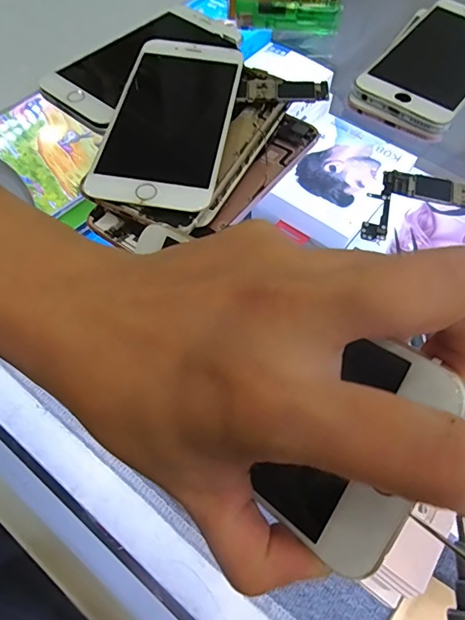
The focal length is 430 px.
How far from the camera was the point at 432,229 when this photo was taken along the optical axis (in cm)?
52.0

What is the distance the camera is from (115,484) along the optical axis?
0.42 m

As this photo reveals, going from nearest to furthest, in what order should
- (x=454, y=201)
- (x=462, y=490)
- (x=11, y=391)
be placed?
(x=462, y=490) → (x=454, y=201) → (x=11, y=391)

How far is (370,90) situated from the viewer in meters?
0.27

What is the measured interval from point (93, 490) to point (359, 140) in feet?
1.73

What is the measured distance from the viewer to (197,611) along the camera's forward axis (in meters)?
0.38

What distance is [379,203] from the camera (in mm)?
531

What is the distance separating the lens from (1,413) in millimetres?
455

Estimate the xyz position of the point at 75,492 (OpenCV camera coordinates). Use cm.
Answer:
(-15.3, 17.9, 42.4)

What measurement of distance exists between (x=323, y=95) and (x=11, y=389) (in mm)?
421

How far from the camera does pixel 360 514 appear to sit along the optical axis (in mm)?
120

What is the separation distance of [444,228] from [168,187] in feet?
1.36

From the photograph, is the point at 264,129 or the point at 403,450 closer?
the point at 403,450

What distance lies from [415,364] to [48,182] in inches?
17.14

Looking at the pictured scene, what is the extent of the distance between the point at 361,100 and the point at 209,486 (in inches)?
10.05

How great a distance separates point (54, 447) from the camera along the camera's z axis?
17.44 inches

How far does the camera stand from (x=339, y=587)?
0.39 metres

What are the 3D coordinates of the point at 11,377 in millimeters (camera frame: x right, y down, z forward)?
(-243, 74, 479)

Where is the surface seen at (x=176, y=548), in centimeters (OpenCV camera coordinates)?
(-5.2, 22.1, 40.2)

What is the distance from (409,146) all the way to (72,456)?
552mm

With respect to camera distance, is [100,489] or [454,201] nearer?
[454,201]

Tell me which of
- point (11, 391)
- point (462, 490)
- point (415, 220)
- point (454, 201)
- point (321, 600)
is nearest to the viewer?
point (462, 490)

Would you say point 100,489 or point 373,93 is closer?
point 373,93
